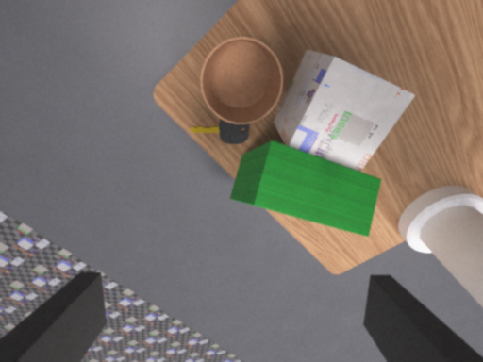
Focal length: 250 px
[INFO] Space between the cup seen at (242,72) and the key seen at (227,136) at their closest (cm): 0.7 cm
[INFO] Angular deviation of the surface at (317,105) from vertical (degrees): 90°
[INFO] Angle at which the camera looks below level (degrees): 58°
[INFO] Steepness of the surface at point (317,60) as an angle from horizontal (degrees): 90°
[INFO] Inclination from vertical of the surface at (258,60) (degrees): 90°
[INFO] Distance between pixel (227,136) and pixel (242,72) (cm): 5.8 cm
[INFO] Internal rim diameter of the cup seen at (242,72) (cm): 5.4 cm
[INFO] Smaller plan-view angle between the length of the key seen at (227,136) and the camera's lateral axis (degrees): 2°
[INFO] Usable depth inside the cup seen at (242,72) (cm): 3.3 cm
